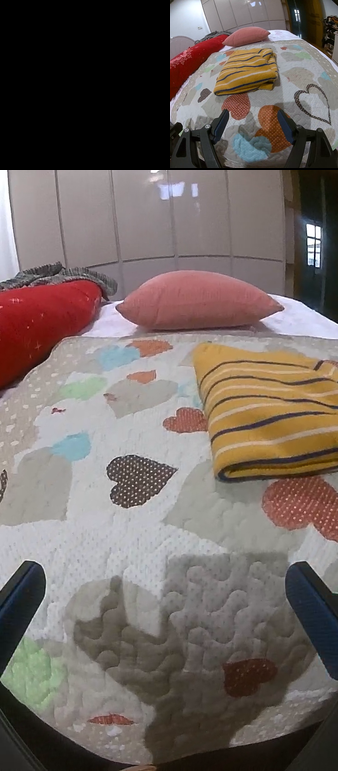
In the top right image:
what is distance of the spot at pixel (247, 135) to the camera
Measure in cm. approx. 14.1 centimetres
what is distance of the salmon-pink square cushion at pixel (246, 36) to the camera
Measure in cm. approx. 55.9 centimetres
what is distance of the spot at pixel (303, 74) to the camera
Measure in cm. approx. 23.0 centimetres
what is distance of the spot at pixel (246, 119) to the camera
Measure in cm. approx. 16.4 centimetres
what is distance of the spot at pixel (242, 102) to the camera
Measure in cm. approx. 20.5 centimetres
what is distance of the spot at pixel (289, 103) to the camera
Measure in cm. approx. 17.3 centimetres
